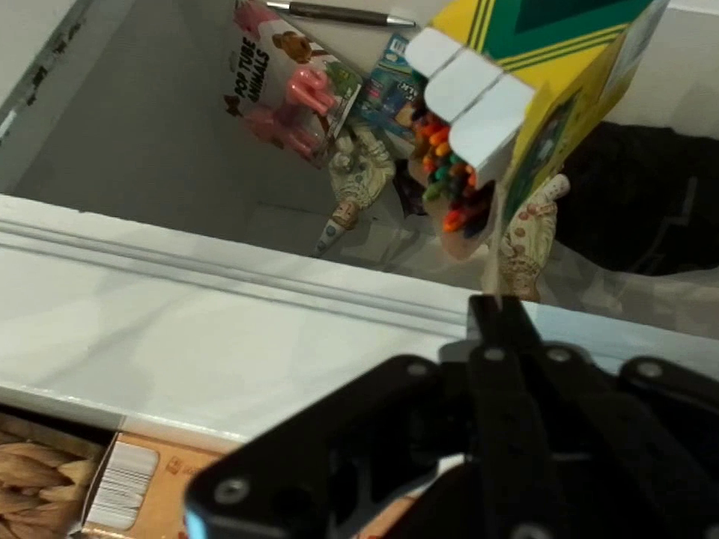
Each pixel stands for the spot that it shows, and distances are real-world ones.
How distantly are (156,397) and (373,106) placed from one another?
1.308ft

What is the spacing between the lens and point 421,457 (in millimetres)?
122

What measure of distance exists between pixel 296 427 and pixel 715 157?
0.541 m

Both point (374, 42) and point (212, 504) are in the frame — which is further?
point (374, 42)

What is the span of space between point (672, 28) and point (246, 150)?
500 mm

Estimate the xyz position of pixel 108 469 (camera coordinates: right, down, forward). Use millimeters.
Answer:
(-137, 109, 308)

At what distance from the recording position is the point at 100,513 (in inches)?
11.73

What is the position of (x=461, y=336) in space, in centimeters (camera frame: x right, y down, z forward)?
(4.6, 3.0, 24.6)

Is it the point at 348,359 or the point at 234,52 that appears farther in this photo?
the point at 234,52

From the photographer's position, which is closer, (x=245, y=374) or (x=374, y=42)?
(x=245, y=374)

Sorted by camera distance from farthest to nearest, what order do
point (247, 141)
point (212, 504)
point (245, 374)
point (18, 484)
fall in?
point (247, 141)
point (18, 484)
point (245, 374)
point (212, 504)

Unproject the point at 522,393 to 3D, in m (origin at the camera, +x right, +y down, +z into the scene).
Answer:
(0.031, 0.024, 0.103)

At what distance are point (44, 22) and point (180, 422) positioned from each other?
0.273 meters

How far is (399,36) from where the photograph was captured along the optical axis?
0.496m

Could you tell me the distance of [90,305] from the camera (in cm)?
26.0

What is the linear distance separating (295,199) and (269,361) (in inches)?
23.35

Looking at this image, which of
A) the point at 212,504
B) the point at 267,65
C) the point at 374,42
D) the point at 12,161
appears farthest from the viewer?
the point at 267,65

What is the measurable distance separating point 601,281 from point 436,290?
20.94 inches

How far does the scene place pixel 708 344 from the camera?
0.258 metres

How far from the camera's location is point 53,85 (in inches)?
14.81

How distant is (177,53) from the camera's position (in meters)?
0.560

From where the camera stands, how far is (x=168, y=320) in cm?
25.5

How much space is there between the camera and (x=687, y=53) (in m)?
0.444
